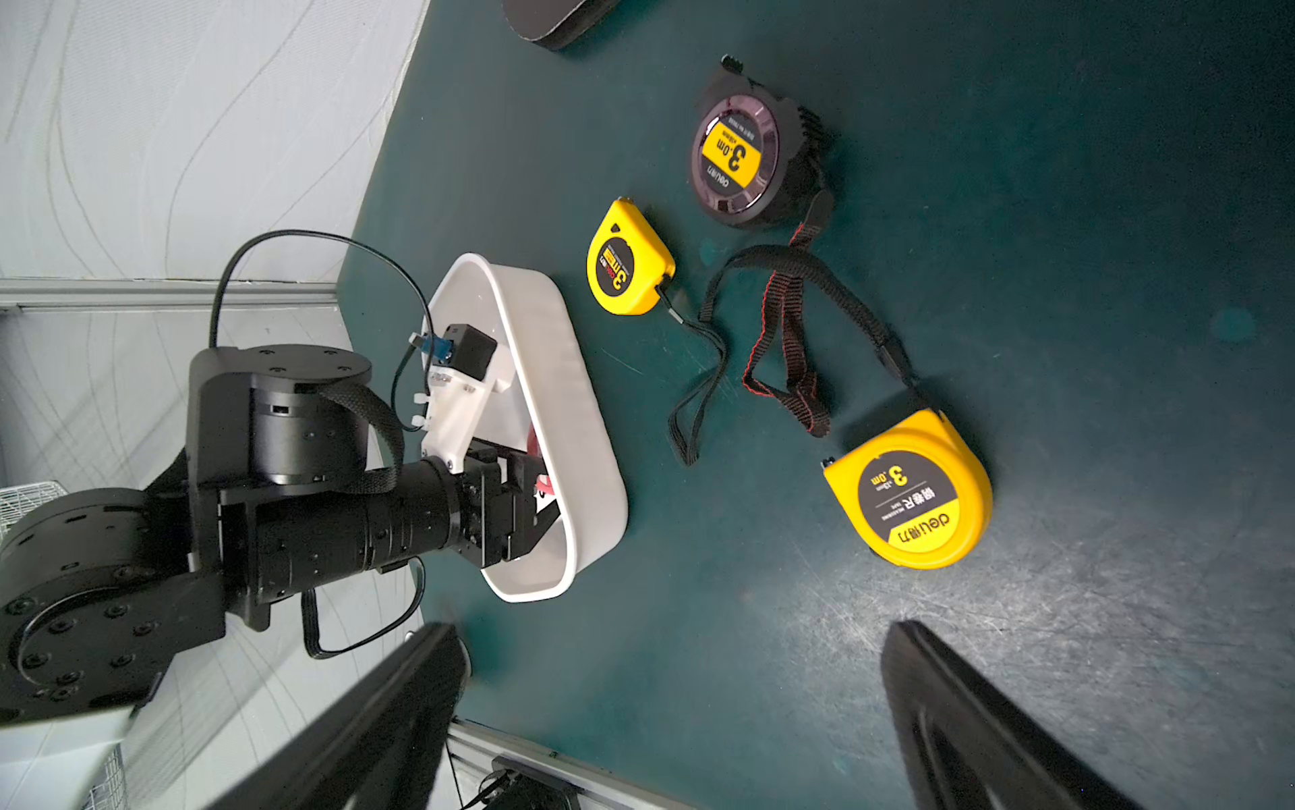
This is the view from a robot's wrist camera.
Please check if the black tape measure at [757, 142]'s width goes beyond 2 in.
=> Yes.
what is distance of the black tape measure at [757, 142] to the camera
[inches] No need to be exact. Tell me briefly.
=> It's roughly 8 in from the lens.
how far the black tape measure at [757, 142] from the yellow tape measure at [910, 484]
[inches] No need to be exact. Tell me briefly.
=> Close to 6 in.
Please report the distance between the lens and the yellow tape measure at [910, 484]. [inches] No need to be exact. Tell me briefly.
=> Somewhere near 7 in.
